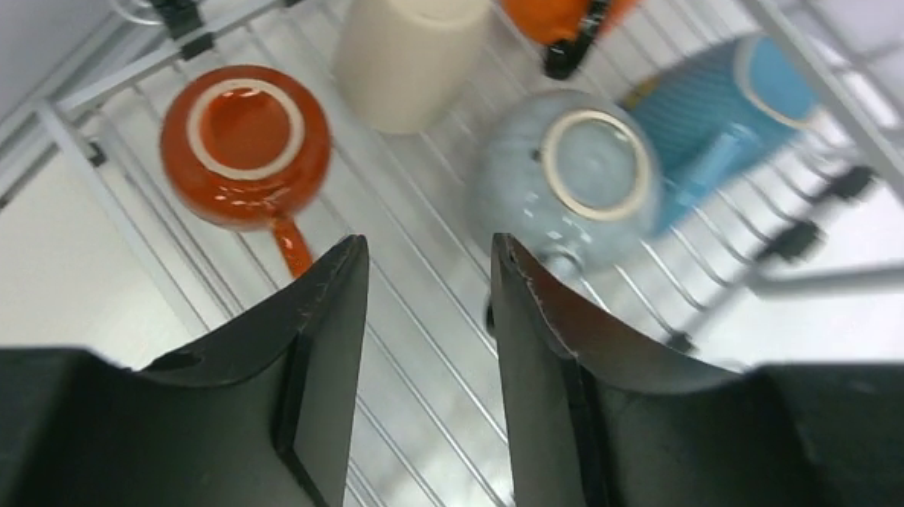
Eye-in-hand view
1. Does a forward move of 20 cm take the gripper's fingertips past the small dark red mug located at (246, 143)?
yes
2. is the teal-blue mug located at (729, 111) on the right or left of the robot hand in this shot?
right
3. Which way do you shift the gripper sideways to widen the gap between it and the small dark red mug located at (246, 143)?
right
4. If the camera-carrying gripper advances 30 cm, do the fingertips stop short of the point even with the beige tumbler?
no
